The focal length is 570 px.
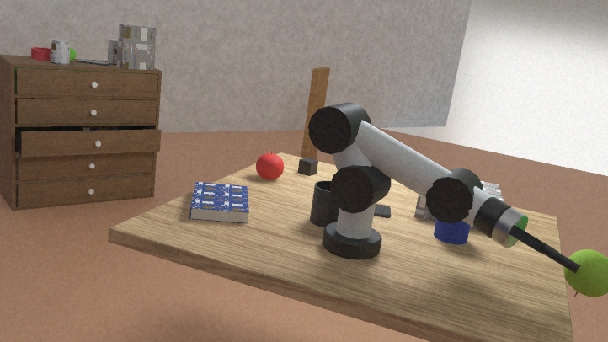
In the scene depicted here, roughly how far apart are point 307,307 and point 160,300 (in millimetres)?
547

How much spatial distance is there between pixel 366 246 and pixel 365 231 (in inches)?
1.32

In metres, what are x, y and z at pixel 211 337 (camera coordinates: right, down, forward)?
(-0.308, 0.557, 1.925)

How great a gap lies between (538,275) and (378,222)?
36.7 cm

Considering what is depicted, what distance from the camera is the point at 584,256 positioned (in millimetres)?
935

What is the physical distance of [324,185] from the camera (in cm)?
130.6

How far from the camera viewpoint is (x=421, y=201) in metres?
1.389

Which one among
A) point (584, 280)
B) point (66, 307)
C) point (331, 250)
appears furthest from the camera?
point (66, 307)

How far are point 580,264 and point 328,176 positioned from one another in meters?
0.827

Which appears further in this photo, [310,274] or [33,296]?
[33,296]

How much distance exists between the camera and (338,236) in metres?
1.124

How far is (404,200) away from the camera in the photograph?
1521mm

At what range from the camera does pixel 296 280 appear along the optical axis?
99.4 centimetres

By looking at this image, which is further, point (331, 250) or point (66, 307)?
point (66, 307)

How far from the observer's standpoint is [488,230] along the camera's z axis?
104.4cm

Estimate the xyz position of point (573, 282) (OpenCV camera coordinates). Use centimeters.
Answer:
(45.2, 18.7, 93.9)

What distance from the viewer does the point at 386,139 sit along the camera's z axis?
1.099 m
